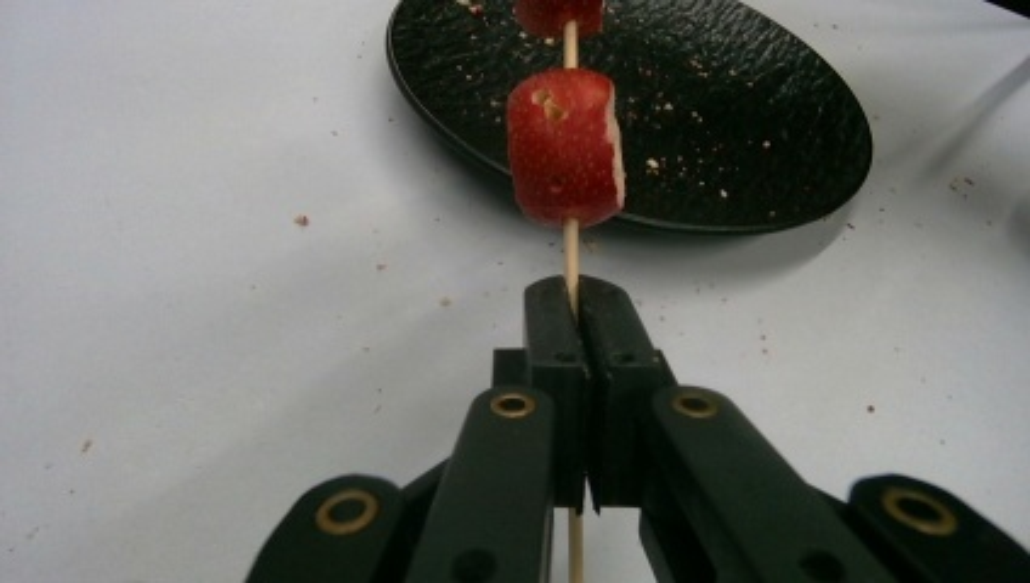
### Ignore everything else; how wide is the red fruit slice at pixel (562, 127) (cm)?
Just about 1.8 cm.

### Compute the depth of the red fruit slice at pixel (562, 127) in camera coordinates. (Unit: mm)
81 mm from the camera.

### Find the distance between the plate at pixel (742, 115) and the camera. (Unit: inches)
About 9.4 in from the camera.

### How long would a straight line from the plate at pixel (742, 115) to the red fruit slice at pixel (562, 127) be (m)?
Roughly 0.191 m in a straight line.

